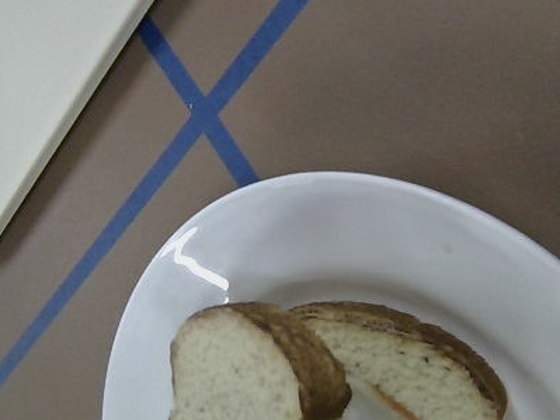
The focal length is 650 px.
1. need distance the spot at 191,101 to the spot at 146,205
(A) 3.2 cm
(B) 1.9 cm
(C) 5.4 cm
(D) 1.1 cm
(C) 5.4 cm
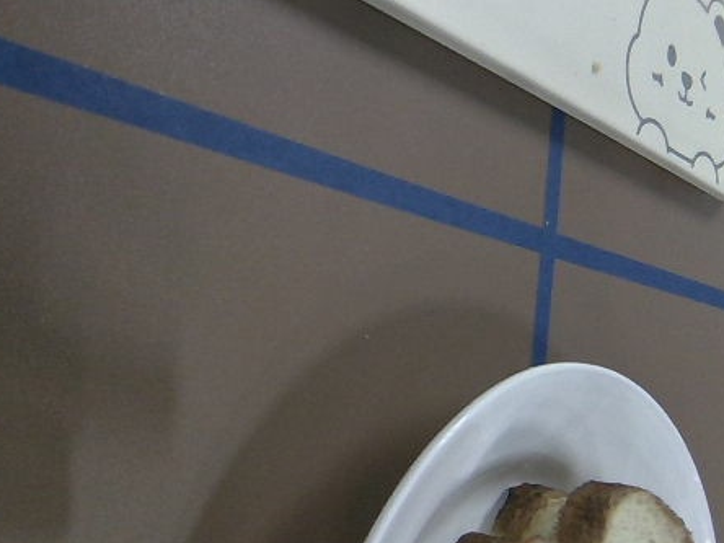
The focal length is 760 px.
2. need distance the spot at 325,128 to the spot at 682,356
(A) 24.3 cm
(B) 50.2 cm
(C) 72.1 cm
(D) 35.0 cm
(A) 24.3 cm
